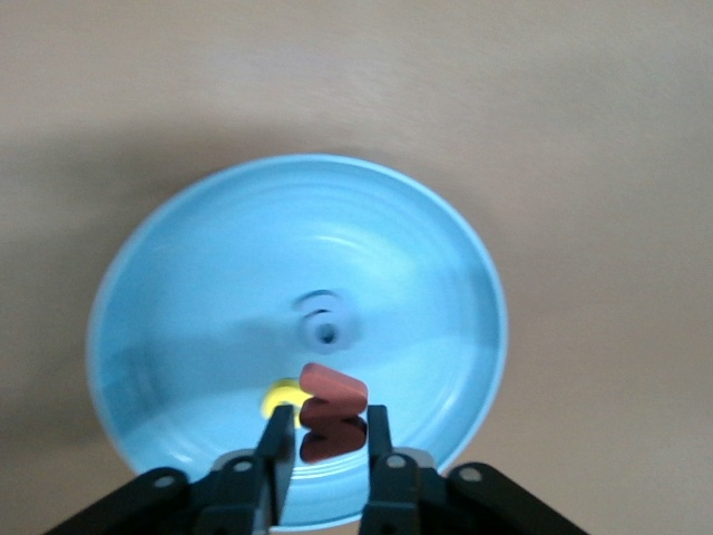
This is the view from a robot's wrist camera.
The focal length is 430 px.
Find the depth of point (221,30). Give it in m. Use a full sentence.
Point (221,30) appears at a camera distance of 0.185 metres.

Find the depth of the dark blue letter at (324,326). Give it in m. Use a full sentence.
The dark blue letter at (324,326) appears at a camera distance of 0.221 metres.

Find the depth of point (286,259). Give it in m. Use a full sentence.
Point (286,259) appears at a camera distance of 0.212 metres.

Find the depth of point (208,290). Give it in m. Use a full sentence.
Point (208,290) appears at a camera distance of 0.208 metres.

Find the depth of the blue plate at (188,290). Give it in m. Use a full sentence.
The blue plate at (188,290) appears at a camera distance of 0.205 metres.

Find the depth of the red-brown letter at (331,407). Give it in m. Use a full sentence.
The red-brown letter at (331,407) appears at a camera distance of 0.145 metres.

